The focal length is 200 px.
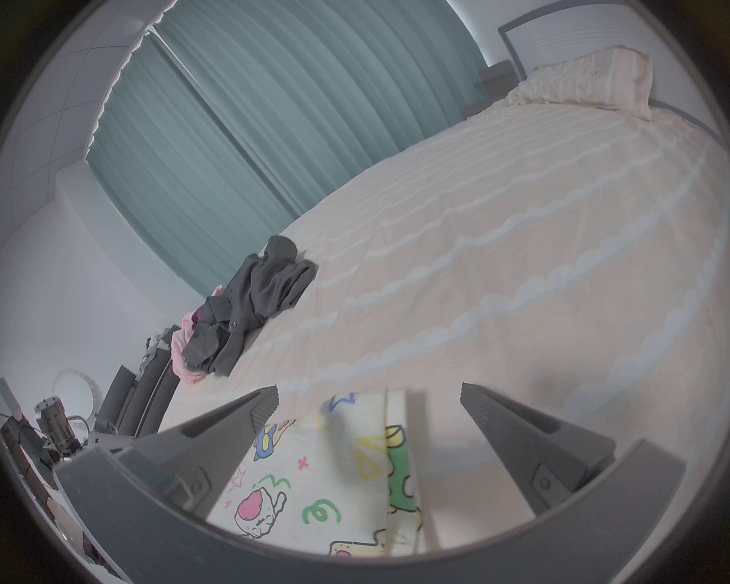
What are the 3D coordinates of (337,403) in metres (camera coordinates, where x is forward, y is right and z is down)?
(0.103, -0.015, 0.063)

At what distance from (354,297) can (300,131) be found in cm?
139.1

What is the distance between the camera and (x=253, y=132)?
0.986m

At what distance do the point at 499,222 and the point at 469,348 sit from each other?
13.8 centimetres

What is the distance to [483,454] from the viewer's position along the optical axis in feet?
0.232

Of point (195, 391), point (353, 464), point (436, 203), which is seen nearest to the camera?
point (353, 464)

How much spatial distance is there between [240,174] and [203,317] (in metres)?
1.344

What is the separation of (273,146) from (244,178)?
32.1 centimetres

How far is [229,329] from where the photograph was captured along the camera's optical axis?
0.282 metres

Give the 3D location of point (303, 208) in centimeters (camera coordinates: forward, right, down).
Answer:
(136.2, -44.9, -62.2)

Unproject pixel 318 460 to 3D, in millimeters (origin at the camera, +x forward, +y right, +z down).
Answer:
(82, -24, 88)

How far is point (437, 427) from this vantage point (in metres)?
0.094

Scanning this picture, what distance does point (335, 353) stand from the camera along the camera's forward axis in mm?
182

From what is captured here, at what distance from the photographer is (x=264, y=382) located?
0.214m

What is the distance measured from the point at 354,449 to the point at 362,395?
2.9 cm

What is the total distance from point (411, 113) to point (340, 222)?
1151 mm

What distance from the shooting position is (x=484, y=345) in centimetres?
10.9

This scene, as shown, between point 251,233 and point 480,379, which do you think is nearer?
point 480,379

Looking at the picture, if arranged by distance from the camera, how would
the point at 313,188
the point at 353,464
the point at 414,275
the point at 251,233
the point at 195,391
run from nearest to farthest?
the point at 353,464, the point at 414,275, the point at 195,391, the point at 313,188, the point at 251,233

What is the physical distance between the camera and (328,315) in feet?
0.763

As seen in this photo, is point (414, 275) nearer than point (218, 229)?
Yes

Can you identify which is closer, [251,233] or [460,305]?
[460,305]

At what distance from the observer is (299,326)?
0.254m
